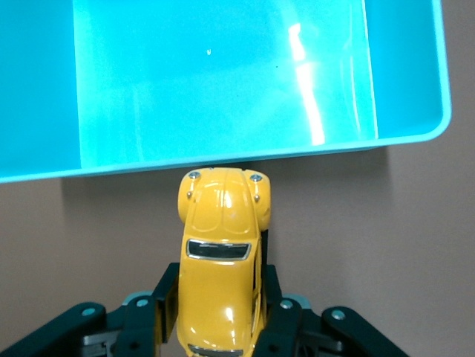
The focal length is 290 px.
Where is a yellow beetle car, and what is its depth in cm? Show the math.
Pixel: (223, 202)
Endpoints: (180, 262), (261, 263)
Apparent size = √((261 − 180)² + (263 − 262)²) = 81 px
True size ≈ 3.9 cm
Depth = focal length × true size / apparent size = 290 × 3.9 / 81 = 14.0 cm
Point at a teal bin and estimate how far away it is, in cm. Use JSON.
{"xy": [122, 85], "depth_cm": 30.3}
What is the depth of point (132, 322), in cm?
10.1
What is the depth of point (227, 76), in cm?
28.0
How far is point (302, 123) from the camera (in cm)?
26.4
